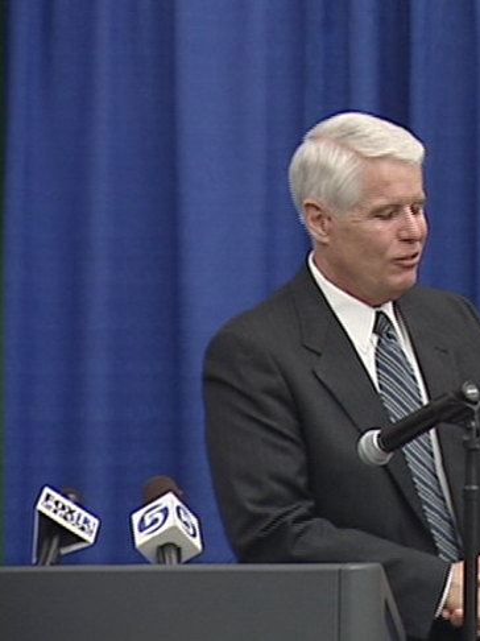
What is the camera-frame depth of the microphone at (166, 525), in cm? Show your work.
Edge pixels: (166, 476), (166, 565)
Physical span parallel to the image plane ~ 13.3 cm
Span in pixels = 565 - 476 = 89 px
Focal length ~ 3590 px
Depth = focal length * physical span / span in pixels = 3590 * 13.3 / 89 = 536.5 cm
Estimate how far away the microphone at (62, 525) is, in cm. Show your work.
Edge pixels: (47, 485), (47, 566)
Physical span parallel to the image plane ~ 11.7 cm
Span in pixels = 566 - 485 = 81 px
Depth = focal length * physical span / span in pixels = 3590 * 11.7 / 81 = 518.6 cm
